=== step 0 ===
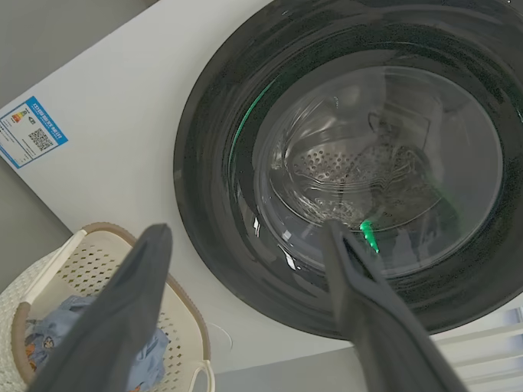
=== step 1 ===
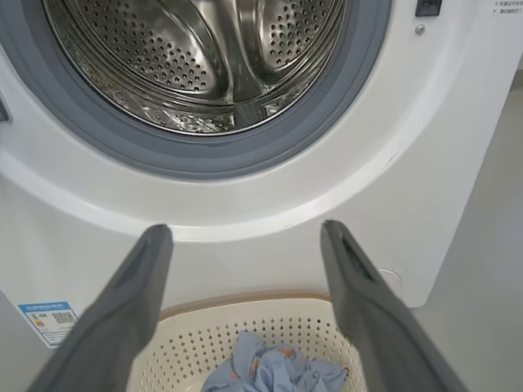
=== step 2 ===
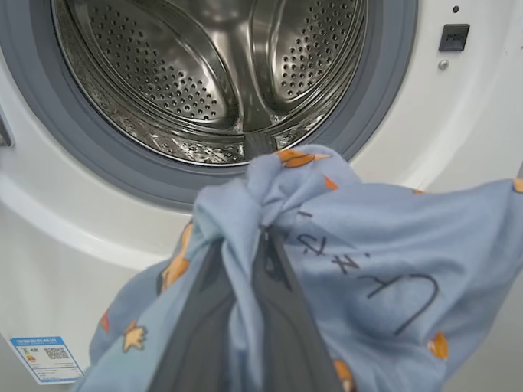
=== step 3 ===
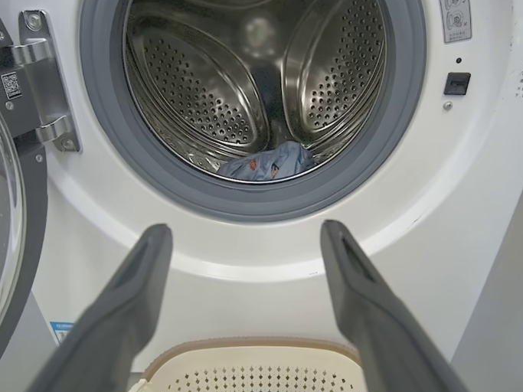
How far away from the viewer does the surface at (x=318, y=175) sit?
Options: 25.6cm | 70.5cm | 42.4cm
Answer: 42.4cm
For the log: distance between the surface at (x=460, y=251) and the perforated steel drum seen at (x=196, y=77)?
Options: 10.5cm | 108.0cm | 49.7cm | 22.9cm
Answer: 49.7cm
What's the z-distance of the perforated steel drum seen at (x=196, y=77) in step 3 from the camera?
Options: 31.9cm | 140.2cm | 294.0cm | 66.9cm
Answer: 66.9cm
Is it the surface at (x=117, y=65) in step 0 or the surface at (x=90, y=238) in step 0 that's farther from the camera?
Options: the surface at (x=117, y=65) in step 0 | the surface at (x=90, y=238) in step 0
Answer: the surface at (x=90, y=238) in step 0
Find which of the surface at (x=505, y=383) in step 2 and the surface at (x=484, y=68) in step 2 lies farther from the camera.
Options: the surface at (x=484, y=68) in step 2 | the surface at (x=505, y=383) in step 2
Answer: the surface at (x=505, y=383) in step 2
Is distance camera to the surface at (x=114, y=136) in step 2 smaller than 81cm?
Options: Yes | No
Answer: Yes
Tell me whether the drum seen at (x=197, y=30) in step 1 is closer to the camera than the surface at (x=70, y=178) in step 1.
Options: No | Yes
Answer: No
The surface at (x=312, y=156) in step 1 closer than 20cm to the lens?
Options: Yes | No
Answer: No
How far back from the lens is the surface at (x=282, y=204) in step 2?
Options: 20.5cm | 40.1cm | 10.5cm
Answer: 10.5cm
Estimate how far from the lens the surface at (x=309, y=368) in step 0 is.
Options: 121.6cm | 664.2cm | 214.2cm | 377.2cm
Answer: 121.6cm
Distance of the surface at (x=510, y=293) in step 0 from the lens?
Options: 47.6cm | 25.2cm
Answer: 47.6cm
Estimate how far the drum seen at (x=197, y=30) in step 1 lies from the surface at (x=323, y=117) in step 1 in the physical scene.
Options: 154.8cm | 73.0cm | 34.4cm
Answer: 34.4cm
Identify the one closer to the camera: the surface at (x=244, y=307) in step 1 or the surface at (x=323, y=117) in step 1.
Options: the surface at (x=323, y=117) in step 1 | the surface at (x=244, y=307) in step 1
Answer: the surface at (x=323, y=117) in step 1
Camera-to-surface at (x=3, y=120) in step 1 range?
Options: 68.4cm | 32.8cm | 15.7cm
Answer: 32.8cm
